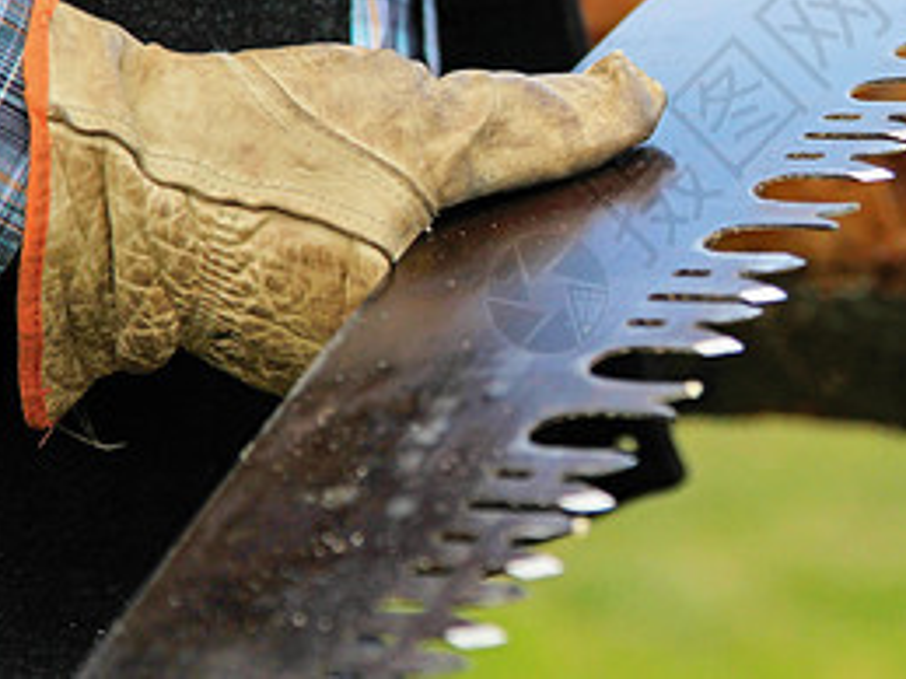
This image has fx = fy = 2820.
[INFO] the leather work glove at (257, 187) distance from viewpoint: 0.817 meters.
